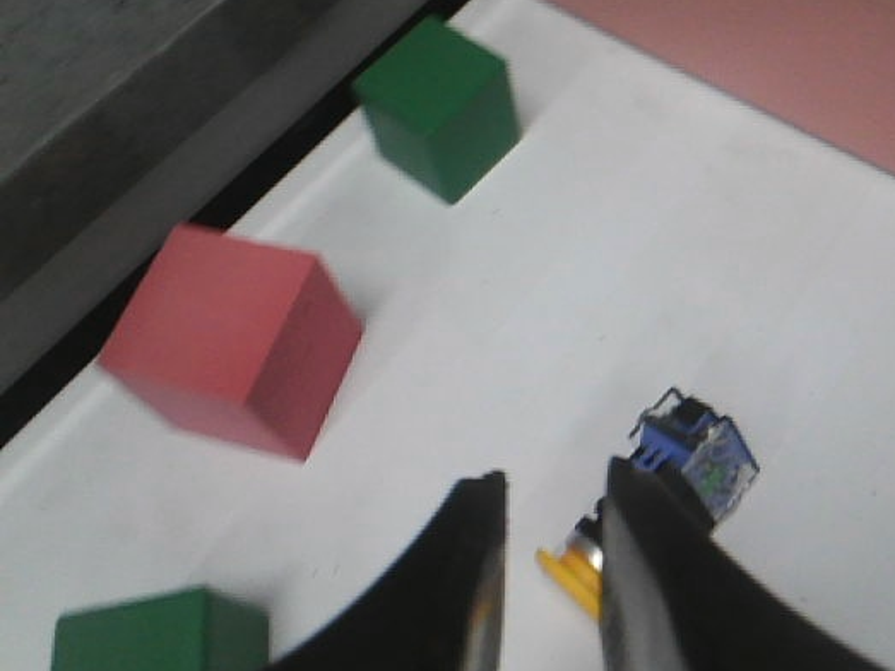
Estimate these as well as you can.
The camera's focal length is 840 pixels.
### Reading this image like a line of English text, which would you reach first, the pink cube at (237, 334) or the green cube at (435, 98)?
the pink cube

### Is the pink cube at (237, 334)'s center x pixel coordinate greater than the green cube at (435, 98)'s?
no

